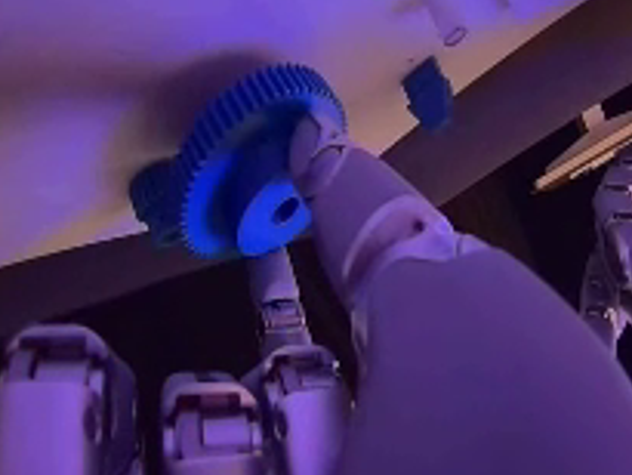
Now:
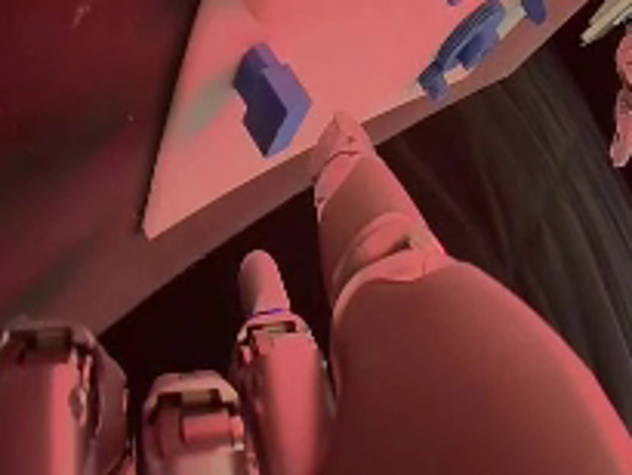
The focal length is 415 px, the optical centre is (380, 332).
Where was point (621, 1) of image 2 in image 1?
[578, 155]
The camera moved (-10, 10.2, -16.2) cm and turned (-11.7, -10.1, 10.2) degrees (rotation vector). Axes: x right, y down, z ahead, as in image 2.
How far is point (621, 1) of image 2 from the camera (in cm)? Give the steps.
In image 1: (578, 155)
Lens distortion: too large to triangulate
Depth ≈ 125.4 cm
